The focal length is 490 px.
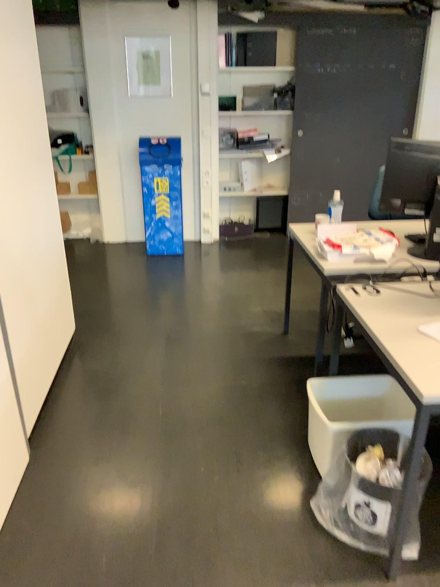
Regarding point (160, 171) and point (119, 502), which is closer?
point (119, 502)

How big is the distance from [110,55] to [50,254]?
2678 mm

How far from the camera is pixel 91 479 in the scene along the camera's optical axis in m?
2.04

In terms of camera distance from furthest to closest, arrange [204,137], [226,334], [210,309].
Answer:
[204,137] → [210,309] → [226,334]

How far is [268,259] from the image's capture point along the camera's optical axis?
4.64 meters

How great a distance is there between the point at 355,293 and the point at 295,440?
75 cm

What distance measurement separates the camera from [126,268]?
14.6 ft

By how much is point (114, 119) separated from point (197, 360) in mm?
2848

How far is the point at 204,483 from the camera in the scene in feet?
6.60

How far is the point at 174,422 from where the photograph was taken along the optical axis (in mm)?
2381

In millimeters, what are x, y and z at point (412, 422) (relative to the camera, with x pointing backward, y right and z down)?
(-1438, 570, 397)

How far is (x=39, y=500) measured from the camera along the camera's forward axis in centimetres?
193

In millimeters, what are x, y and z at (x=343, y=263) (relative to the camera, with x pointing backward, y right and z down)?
(-2293, 586, -110)

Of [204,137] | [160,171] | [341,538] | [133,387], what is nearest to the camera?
[341,538]

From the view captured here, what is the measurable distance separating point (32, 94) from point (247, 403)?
1.87 metres

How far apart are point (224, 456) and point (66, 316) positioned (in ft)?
4.33

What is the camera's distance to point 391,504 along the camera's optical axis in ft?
5.28

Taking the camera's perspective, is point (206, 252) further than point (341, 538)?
Yes

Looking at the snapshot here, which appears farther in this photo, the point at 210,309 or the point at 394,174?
the point at 210,309

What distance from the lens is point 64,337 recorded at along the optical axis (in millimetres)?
2842

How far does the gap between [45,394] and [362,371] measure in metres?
1.79

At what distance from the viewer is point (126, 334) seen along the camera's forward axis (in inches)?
127

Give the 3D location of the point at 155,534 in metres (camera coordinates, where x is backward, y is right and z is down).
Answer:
(-1.78, -0.23, 0.90)
